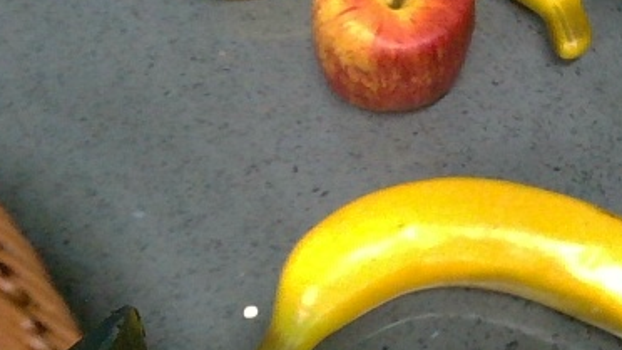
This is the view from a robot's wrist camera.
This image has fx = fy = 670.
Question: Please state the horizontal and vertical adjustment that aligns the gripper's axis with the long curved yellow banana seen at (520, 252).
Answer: right by 1.9 in / down by 2.5 in

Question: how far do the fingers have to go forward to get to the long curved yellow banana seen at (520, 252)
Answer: 4.1 in

